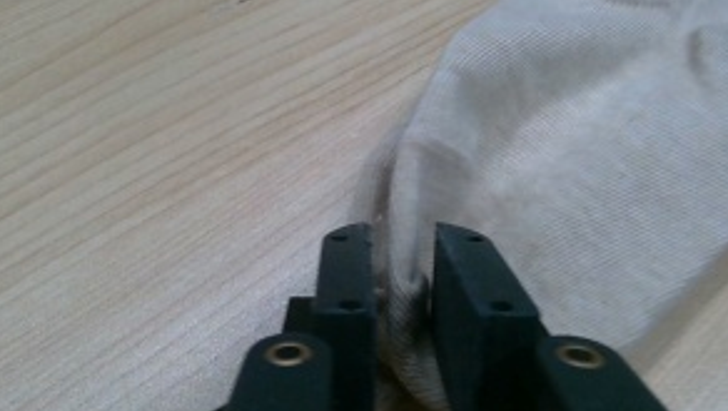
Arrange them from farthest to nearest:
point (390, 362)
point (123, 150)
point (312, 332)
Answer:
point (123, 150)
point (390, 362)
point (312, 332)

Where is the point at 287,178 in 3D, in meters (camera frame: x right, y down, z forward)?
(-0.020, -0.007, 0.141)

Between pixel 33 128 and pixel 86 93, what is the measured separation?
1.8 cm

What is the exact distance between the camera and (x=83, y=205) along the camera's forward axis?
5.38 inches

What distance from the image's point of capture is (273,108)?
0.509ft

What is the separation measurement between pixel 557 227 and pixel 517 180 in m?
0.016

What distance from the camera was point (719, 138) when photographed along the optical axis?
0.128 m

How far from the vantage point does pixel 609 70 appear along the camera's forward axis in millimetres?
145

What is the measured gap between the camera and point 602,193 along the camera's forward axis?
0.381 feet

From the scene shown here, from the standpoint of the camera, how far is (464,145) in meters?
0.119

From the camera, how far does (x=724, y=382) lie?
0.366 ft

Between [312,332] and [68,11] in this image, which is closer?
[312,332]

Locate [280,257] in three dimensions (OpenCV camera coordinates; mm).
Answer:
(-20, 13, 128)

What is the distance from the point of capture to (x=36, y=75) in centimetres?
16.3

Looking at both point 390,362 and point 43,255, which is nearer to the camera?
point 390,362

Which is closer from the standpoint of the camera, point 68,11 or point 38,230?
point 38,230

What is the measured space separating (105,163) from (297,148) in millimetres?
52

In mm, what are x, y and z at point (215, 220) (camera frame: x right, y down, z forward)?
(-37, 4, 134)

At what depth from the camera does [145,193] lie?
5.46 inches

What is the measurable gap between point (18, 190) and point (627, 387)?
0.478ft

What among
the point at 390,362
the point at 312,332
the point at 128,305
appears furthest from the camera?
the point at 128,305

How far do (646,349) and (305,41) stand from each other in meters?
0.126

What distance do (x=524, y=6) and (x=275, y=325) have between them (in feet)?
0.354
